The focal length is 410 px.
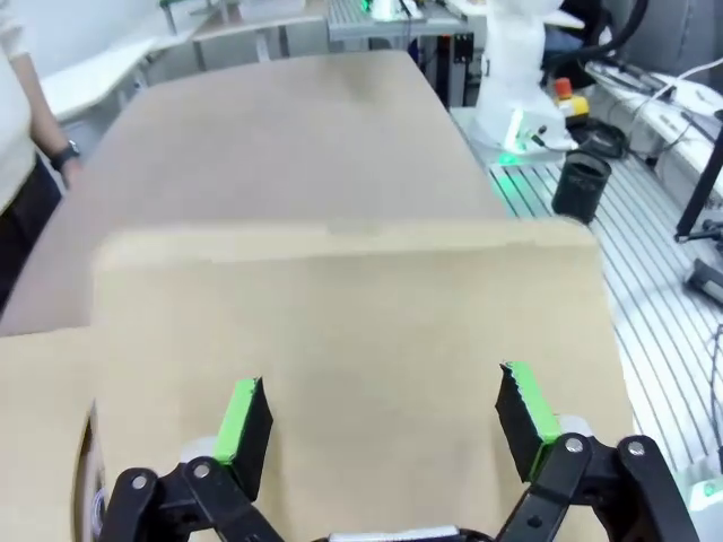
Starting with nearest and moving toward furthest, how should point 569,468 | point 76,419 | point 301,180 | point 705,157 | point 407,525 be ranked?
1. point 569,468
2. point 407,525
3. point 76,419
4. point 301,180
5. point 705,157

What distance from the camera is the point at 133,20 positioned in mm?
2258

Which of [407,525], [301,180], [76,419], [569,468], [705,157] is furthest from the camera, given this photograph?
[705,157]

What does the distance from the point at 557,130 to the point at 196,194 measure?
0.678 metres

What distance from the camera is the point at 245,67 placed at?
0.763 metres

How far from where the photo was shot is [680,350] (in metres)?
0.444

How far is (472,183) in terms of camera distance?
458 millimetres

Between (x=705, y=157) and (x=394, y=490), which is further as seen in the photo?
(x=705, y=157)

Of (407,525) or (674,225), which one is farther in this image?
(674,225)

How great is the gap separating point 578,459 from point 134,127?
2.517ft

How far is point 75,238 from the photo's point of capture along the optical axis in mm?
425

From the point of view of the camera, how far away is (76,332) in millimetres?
220

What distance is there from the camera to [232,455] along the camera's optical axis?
9.4 cm

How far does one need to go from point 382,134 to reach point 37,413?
50.2 cm

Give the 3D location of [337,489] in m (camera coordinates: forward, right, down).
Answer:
(0.149, -0.010, 0.085)

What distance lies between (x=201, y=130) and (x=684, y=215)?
715 millimetres

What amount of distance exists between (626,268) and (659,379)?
0.195 meters

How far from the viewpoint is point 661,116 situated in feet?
2.237

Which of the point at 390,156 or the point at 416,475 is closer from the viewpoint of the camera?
the point at 416,475

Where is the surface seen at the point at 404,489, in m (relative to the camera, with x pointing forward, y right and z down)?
(0.150, 0.018, 0.086)

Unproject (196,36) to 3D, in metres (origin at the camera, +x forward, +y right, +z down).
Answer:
(1.377, -0.676, -0.983)

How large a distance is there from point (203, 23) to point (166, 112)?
4.136 feet

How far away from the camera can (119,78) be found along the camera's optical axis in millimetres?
887
